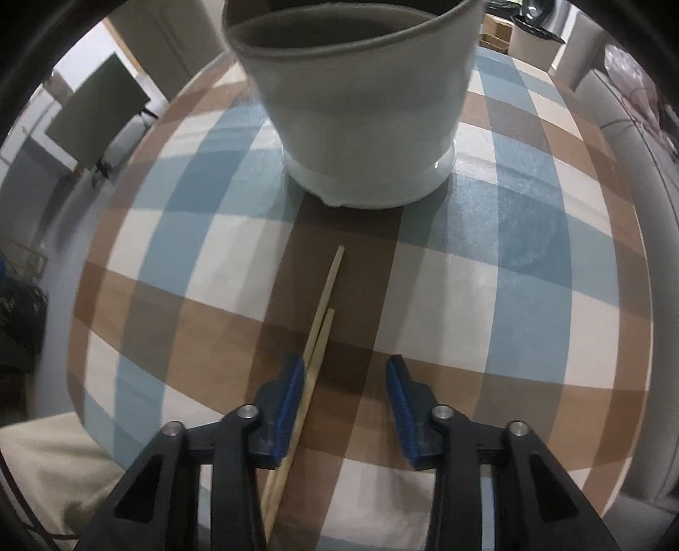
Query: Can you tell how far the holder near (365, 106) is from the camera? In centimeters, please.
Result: 7.5 centimeters from the camera.
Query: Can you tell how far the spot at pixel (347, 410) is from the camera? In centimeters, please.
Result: 12.9 centimeters from the camera.
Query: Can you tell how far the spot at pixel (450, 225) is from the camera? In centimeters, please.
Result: 14.7 centimeters from the camera.
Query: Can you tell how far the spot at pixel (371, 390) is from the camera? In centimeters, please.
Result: 13.0 centimeters from the camera.
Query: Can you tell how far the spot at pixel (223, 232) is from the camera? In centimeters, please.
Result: 16.1 centimeters from the camera.
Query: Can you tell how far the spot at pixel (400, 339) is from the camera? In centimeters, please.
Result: 13.5 centimeters from the camera.
